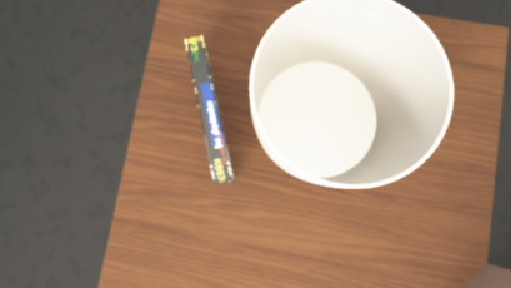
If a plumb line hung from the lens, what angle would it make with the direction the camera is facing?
5°
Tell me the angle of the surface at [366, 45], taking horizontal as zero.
87°
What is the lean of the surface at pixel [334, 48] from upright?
5°
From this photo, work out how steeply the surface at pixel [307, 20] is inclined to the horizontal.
88°
